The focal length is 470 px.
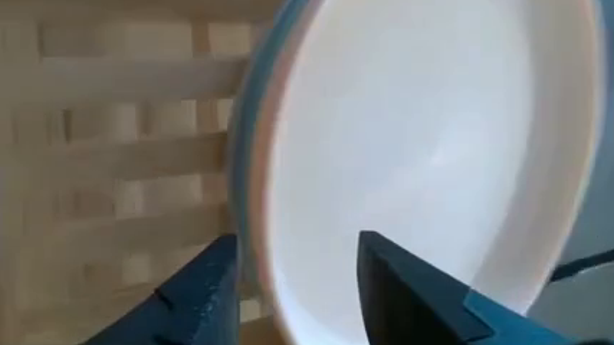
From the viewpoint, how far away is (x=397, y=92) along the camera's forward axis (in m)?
0.173

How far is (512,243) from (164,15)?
0.182 meters

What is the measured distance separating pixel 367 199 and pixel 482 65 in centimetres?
7.4

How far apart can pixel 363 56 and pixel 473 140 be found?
0.247 feet

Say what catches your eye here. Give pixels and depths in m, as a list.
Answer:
- cream plate (437, 130): 0.192 m

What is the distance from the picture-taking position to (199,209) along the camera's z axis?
16.7cm

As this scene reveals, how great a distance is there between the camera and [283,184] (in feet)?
0.482

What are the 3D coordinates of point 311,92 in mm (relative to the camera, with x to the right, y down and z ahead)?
(1, -25, 145)

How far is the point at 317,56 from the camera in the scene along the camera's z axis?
0.142m

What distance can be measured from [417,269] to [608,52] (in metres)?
2.347

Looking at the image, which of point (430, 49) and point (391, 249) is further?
point (430, 49)

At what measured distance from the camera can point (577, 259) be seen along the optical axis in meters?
2.208

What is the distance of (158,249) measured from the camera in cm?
16.2

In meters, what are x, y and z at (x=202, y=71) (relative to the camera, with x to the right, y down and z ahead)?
(-0.037, -0.035, 0.159)

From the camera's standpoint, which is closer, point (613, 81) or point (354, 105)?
point (354, 105)

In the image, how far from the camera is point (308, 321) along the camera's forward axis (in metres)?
0.160

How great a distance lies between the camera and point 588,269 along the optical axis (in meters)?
2.270

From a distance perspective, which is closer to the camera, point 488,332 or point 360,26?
point 488,332
